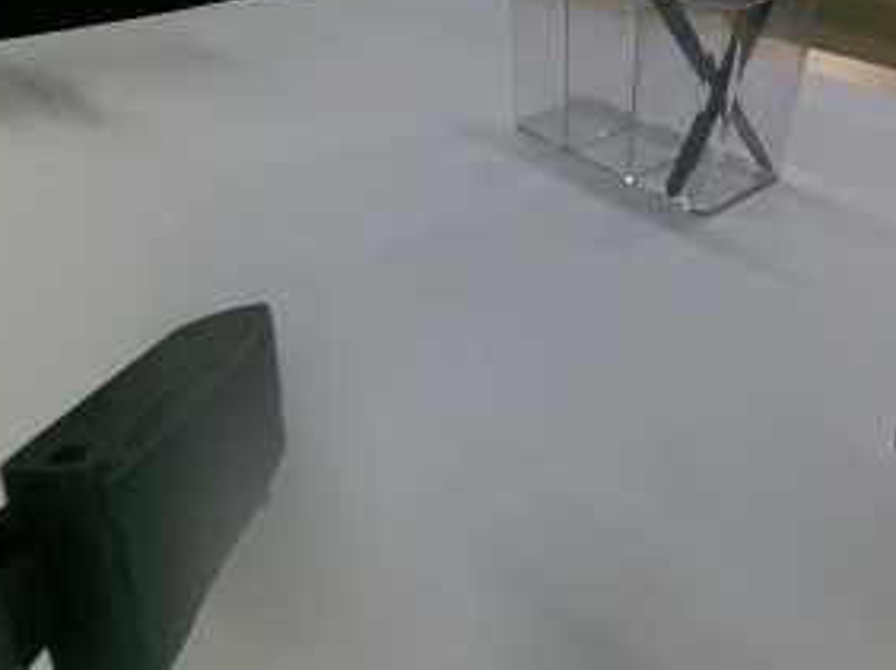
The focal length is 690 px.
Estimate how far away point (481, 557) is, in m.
0.162
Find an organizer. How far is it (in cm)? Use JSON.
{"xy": [617, 90], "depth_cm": 28.9}
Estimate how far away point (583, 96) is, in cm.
30.7
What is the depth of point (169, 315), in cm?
23.9
